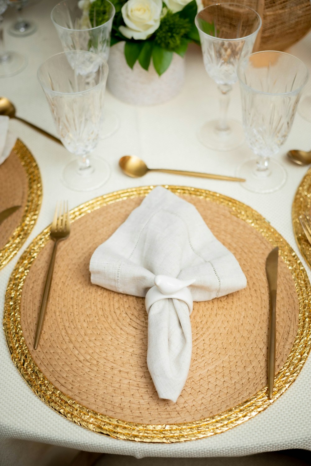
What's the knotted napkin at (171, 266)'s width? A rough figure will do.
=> That'd be about 18 cm.
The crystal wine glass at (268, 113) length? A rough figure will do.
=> around 18 cm
